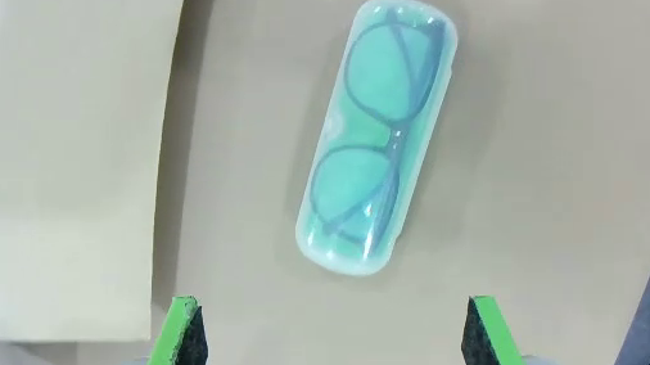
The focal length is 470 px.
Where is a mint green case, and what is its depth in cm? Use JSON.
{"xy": [375, 136], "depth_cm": 25.9}
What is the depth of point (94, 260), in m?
0.267
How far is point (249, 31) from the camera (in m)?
0.279
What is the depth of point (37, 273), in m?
0.247
